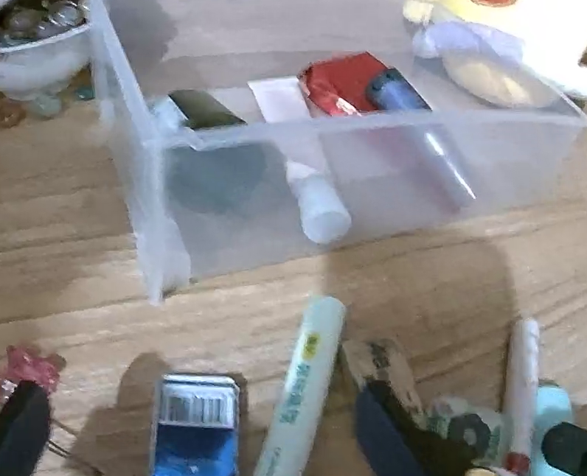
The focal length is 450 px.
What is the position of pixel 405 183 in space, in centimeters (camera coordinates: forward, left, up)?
(19.3, -4.9, 2.4)

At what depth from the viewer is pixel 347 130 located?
148 mm

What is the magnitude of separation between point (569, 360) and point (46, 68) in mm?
326

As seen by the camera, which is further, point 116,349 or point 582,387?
point 582,387

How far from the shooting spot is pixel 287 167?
150 millimetres

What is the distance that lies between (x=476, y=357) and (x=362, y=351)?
62mm

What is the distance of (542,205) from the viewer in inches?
11.13

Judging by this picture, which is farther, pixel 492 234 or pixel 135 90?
pixel 492 234

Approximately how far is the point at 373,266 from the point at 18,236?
0.540 feet

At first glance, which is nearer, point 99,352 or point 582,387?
point 99,352

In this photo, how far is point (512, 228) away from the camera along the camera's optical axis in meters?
0.255

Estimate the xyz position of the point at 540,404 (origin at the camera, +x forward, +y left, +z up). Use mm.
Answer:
(163, -109, -66)

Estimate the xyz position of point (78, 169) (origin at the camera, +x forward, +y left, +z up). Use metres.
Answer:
(0.215, 0.110, 0.037)

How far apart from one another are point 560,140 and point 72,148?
27.6cm

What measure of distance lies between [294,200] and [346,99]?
0.133 m

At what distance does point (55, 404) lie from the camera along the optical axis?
0.437 ft

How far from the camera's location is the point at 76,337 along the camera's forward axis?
0.502 feet

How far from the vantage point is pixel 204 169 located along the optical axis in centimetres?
13.2

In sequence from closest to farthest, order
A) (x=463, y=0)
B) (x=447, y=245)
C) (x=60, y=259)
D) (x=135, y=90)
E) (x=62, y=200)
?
(x=135, y=90), (x=60, y=259), (x=62, y=200), (x=447, y=245), (x=463, y=0)

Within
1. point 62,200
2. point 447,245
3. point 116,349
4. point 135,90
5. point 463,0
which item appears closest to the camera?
point 135,90

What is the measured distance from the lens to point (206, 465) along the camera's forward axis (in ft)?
0.414

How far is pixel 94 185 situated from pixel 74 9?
4.65 inches

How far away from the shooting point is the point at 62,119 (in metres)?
0.242
